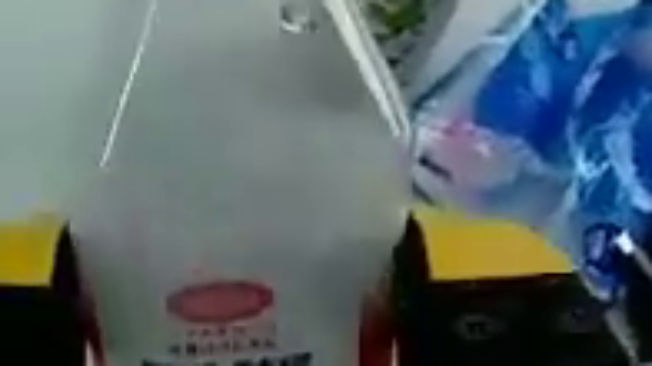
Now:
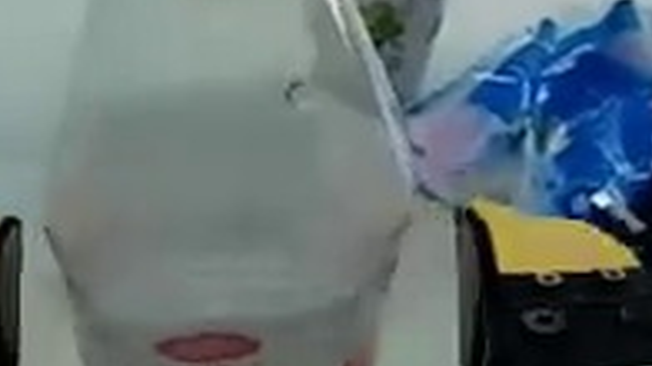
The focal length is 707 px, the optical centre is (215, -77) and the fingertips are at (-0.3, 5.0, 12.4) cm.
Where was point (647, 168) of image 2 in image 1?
out of view
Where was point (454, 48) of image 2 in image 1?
[462, 26]
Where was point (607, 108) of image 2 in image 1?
[622, 119]
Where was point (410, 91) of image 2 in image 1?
[415, 75]
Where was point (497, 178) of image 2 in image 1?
[523, 206]
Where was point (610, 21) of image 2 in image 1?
[632, 18]
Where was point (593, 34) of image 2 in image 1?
[615, 32]
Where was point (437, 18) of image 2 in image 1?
[455, 4]
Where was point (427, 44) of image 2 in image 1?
[441, 29]
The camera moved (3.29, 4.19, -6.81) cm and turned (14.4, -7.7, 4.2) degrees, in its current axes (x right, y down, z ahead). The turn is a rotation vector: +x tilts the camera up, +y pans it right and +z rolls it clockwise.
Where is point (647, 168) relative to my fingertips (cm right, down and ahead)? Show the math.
In image 1: out of view, so can't triangulate
Depth ~ 22.9 cm
Right of the camera ~ 17.0 cm
Down from the camera ~ 9.6 cm
Offset = (right, down, depth) - fingertips = (17.0, 9.6, 22.9) - (-0.3, 5.0, 12.4) = (17.3, 4.6, 10.5) cm
Between the fingers? no
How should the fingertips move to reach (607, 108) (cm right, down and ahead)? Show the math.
In image 1: (622, 119)
Lens distortion: too large to triangulate
Depth ~ 26.2 cm
Right of the camera ~ 16.8 cm
Down from the camera ~ 7.9 cm
Offset = (right, down, depth) - fingertips = (16.8, 7.9, 26.2) - (-0.3, 5.0, 12.4) = (17.1, 2.9, 13.8) cm
Between the fingers? no
